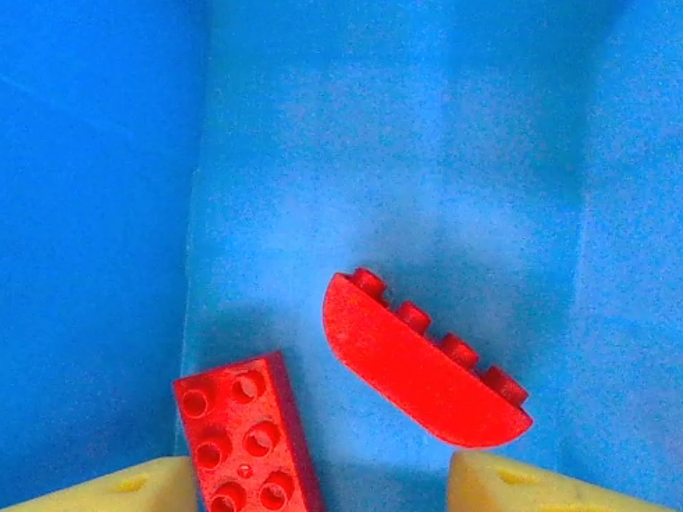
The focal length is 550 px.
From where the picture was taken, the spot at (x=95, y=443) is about 0.14 meters away.
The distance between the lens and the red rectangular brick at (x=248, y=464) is 0.16 meters.
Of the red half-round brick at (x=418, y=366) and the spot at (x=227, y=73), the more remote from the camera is the spot at (x=227, y=73).
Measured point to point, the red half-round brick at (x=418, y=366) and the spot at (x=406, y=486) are 0.05 meters apart.
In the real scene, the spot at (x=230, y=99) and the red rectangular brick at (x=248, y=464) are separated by 0.12 meters, point to point.
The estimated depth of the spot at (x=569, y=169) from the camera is 0.17 meters.
